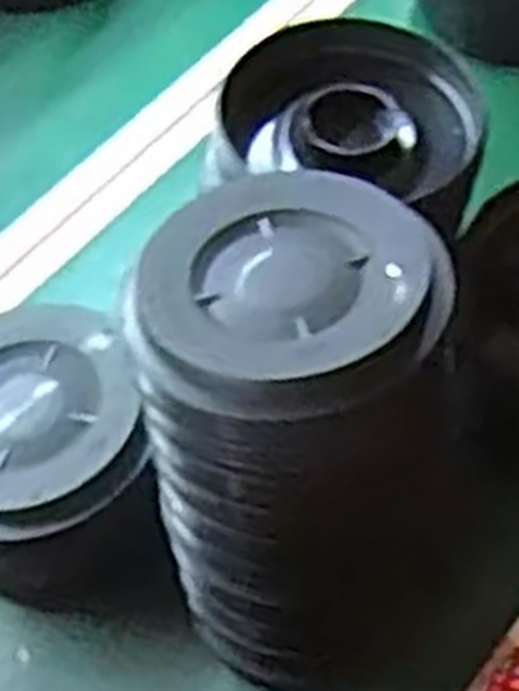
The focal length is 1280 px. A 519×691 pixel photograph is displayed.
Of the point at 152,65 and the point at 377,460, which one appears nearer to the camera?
the point at 377,460

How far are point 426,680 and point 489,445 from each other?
4.72 inches

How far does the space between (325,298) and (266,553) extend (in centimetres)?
16.6

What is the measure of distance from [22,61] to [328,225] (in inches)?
16.61

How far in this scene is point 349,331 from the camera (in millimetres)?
451

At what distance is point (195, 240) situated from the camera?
0.496 m

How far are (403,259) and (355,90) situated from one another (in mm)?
142

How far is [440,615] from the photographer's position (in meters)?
0.626

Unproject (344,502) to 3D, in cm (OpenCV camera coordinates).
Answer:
(4.0, 7.4, 60.5)

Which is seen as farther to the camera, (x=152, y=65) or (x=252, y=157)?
(x=152, y=65)

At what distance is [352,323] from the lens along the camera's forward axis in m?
0.457

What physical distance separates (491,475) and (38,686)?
23.4cm

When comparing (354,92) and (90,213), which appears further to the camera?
(90,213)

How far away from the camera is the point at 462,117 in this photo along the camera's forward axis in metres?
0.594

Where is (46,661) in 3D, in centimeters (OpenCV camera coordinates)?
(-9.9, 14.8, 61.3)

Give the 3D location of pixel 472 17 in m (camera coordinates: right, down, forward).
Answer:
(0.138, -0.212, 0.814)

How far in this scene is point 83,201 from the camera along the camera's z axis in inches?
30.25

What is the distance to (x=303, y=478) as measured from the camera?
59.5cm

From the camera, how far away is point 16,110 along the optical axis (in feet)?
2.706

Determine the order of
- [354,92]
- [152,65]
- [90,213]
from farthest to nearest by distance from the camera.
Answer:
[152,65] > [90,213] > [354,92]

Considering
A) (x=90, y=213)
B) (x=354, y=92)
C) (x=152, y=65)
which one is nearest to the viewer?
(x=354, y=92)

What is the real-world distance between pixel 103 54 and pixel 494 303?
375mm

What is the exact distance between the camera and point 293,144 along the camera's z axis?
1.936ft
